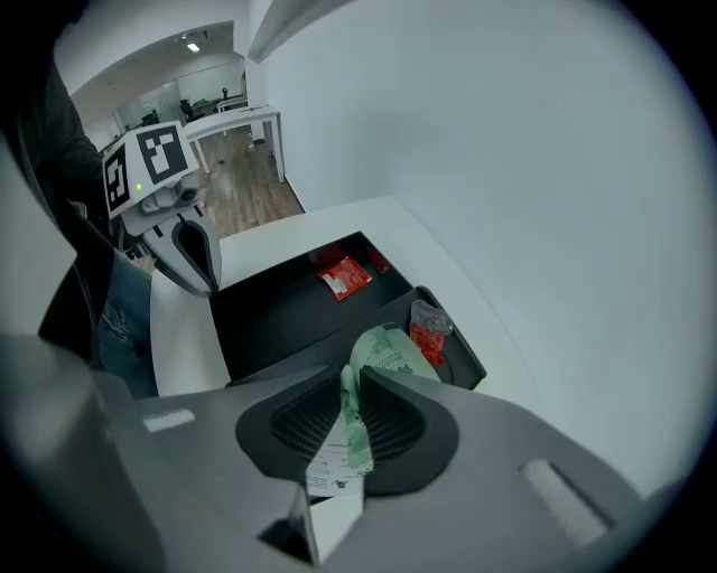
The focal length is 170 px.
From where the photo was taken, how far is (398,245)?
342 millimetres

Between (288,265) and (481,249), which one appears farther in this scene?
(481,249)

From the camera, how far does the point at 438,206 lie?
0.336 meters

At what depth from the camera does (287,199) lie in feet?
4.891

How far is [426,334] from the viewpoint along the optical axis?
6.71 inches

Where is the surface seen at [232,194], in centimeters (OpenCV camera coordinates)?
(-135.3, -99.0, 147.9)

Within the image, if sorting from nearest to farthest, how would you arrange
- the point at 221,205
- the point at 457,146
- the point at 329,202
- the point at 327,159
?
the point at 457,146, the point at 327,159, the point at 329,202, the point at 221,205

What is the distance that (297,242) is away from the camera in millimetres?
309

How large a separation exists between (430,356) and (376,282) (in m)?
0.148

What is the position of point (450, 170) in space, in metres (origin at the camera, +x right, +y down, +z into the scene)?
(0.189, -0.227, 0.273)

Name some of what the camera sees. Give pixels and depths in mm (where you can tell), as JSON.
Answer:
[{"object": "red-and-clear packet", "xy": [429, 329]}, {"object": "smaller black tray", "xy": [465, 355], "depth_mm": 169}, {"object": "larger black tray", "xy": [279, 308], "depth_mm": 241}, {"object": "green-and-white packet", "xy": [382, 355], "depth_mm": 110}, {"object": "flat red packet", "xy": [346, 276], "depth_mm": 274}]

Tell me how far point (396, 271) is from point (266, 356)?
0.711 ft

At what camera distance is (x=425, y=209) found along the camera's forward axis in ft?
1.216

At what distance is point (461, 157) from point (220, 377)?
0.541 m

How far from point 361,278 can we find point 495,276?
268 mm

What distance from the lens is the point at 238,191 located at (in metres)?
1.501

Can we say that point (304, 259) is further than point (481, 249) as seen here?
No

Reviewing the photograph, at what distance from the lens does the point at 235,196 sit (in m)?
1.465
